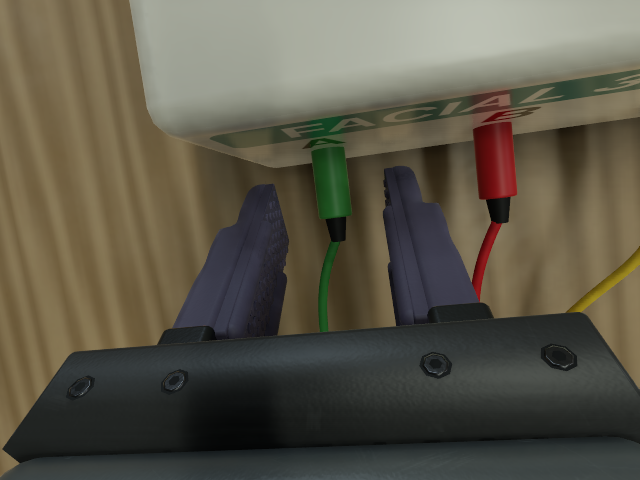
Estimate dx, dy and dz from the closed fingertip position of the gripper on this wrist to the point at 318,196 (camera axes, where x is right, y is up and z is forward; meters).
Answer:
(-0.006, 0.005, 0.004)

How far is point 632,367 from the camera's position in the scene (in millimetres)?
201

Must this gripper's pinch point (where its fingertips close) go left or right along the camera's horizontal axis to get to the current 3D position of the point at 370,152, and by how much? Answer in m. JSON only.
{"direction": "right", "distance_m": 0.019}

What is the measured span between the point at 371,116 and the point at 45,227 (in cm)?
22.5

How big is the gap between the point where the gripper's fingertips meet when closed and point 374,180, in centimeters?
6.2

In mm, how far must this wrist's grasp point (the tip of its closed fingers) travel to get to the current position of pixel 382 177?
64

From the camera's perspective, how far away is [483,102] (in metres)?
0.104

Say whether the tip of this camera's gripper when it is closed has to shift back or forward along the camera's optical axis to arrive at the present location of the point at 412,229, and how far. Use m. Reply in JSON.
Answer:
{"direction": "back", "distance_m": 0.047}

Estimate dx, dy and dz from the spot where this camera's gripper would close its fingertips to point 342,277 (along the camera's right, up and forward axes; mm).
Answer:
(7, -34, 62)

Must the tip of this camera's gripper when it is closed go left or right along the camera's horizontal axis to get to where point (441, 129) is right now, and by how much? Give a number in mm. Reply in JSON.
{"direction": "right", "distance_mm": 40}

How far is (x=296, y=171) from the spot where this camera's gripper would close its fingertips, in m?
0.066

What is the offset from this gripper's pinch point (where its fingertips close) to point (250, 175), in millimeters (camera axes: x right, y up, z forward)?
(-44, 23, 62)

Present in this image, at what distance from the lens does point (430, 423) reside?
0.171 feet

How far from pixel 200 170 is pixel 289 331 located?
4.15 inches

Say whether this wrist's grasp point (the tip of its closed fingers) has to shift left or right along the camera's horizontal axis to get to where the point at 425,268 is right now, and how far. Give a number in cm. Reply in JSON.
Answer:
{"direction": "right", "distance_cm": 2.0}

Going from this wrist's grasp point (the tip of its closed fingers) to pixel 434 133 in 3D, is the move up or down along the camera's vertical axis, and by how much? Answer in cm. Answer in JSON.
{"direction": "up", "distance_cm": 2.9}

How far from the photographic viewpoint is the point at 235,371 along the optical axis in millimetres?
65

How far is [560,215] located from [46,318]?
305mm

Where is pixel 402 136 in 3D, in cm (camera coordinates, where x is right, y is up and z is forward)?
(3.2, 4.0, 14.8)

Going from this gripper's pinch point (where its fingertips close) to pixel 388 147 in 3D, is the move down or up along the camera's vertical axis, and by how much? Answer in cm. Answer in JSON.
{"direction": "up", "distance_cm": 2.9}
